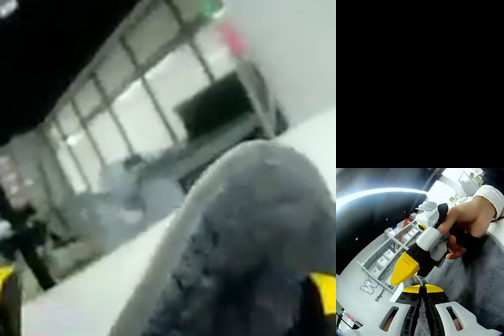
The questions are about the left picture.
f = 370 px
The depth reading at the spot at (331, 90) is 2.49 meters.
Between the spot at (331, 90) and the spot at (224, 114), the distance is 1.57 meters.
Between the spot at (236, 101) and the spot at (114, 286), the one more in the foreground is the spot at (114, 286).
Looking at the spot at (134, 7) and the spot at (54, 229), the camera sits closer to the spot at (134, 7).
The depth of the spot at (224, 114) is 3.94 meters.
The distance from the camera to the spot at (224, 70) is 3.85 meters.
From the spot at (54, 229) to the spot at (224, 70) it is 3.09 meters.
